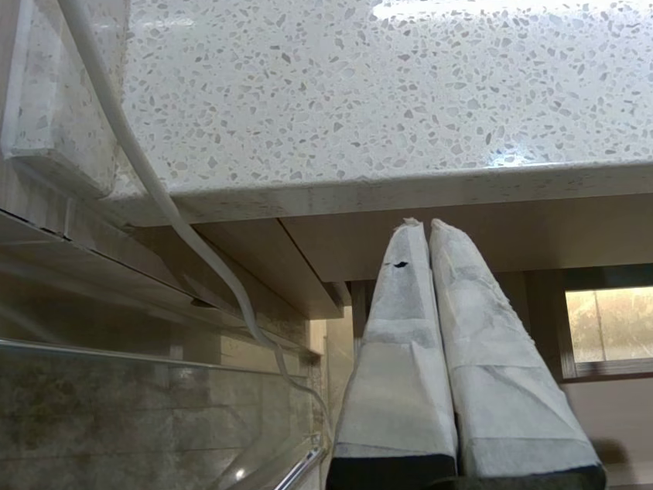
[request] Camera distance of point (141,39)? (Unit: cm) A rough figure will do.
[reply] Around 24 centimetres.
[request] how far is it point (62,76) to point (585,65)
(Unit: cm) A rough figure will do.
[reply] 21 centimetres
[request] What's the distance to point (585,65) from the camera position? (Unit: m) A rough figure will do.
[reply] The depth is 0.21 metres.
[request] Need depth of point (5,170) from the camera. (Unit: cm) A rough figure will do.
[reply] 19 centimetres from the camera.
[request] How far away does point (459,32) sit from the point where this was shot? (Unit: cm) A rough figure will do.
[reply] About 22 centimetres from the camera.
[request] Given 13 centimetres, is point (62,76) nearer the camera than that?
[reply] no
